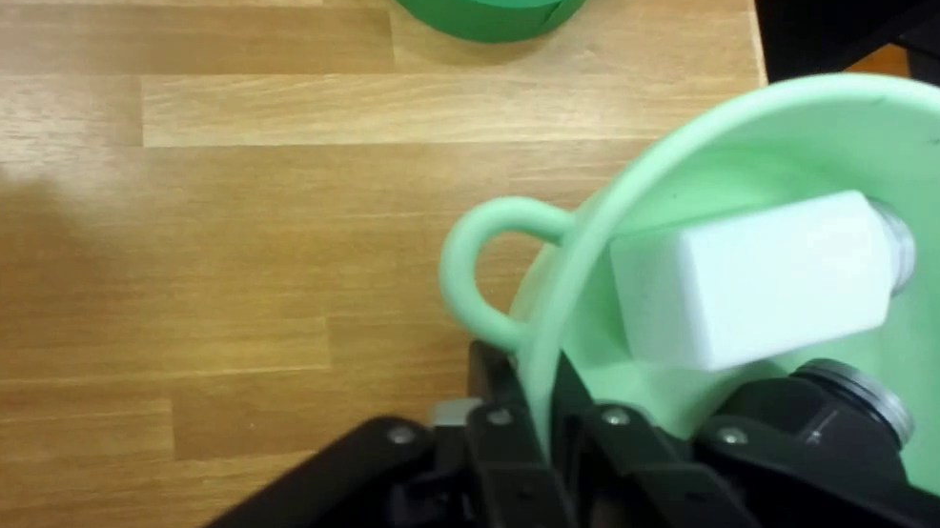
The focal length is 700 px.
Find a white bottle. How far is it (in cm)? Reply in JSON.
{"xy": [752, 285], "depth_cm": 16.3}
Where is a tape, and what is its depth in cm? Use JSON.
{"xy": [481, 9], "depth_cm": 24.8}
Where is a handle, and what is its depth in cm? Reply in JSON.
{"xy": [511, 213], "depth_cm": 15.8}
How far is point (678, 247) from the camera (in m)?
0.164
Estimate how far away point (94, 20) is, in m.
0.248
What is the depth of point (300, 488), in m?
0.105
